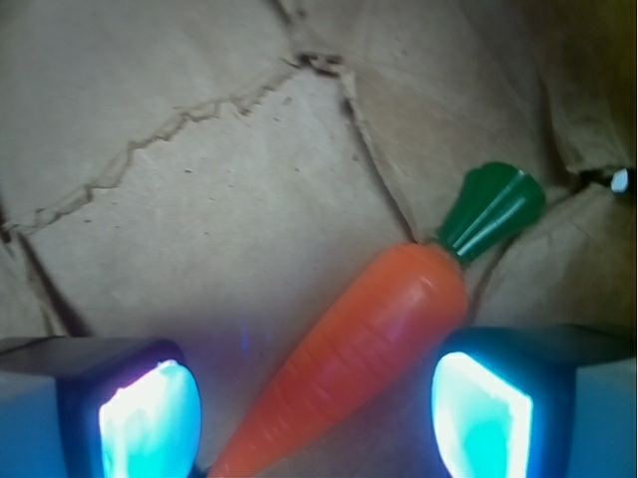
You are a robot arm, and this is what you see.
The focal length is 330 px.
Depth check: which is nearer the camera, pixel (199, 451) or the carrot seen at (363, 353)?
Going with the carrot seen at (363, 353).

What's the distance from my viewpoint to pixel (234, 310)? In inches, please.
It's roughly 4.0 inches from the lens.

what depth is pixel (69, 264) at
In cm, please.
9.4 centimeters.

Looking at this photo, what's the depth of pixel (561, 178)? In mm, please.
About 102 millimeters from the camera.

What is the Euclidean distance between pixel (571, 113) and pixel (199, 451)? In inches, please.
Approximately 6.2 inches.

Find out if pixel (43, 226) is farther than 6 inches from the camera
No.

